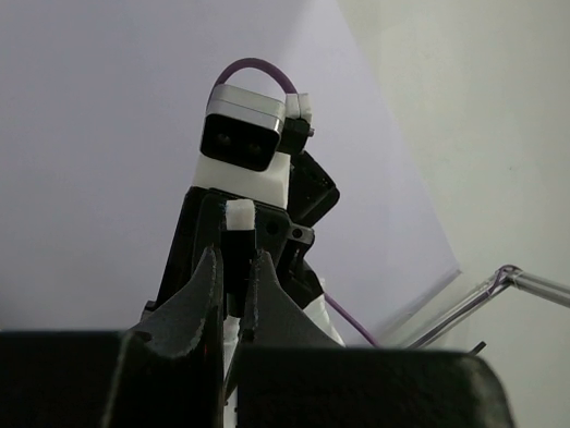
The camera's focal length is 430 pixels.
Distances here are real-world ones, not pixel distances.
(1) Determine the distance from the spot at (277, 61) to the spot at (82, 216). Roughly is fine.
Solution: 0.49m
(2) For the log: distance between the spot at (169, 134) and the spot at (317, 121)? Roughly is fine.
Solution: 0.31m
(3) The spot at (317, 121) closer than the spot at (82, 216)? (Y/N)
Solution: N
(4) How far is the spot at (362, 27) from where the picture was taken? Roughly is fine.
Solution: 0.96m
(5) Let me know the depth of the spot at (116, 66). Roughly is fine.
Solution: 0.76m
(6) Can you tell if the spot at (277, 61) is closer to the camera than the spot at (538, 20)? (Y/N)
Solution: Y
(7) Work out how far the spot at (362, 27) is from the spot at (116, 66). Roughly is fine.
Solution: 0.54m
